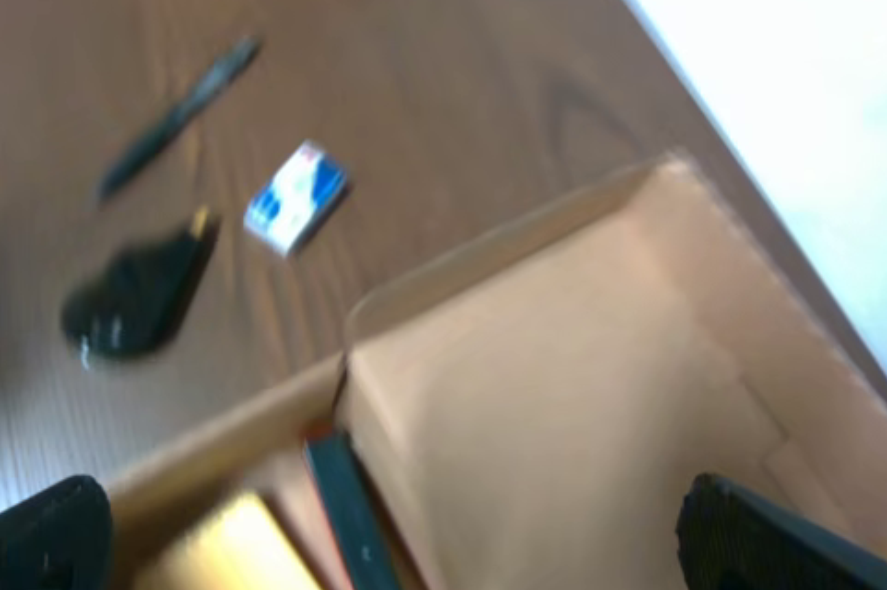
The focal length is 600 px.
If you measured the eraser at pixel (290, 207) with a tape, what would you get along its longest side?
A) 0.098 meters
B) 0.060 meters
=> B
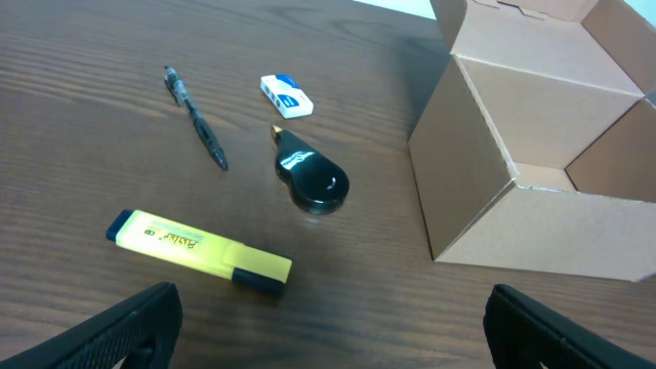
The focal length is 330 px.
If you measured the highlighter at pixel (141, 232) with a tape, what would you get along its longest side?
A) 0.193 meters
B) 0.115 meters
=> B
